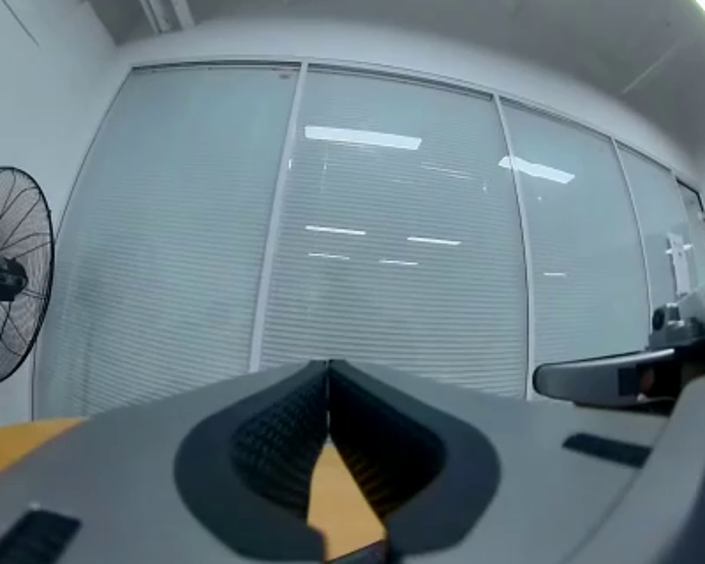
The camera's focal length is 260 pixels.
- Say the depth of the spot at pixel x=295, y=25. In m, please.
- That's 1.033 meters.
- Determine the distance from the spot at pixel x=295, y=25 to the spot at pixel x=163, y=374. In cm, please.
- Roughly 181.7 centimeters in a straight line.
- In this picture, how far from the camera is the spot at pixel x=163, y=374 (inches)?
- Its depth is about 32.1 inches.
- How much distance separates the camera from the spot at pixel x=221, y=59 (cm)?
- It's roughly 94.0 centimeters from the lens.
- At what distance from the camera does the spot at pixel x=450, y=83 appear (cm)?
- Around 110.4 centimeters.
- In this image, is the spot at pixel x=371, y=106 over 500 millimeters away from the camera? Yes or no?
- Yes
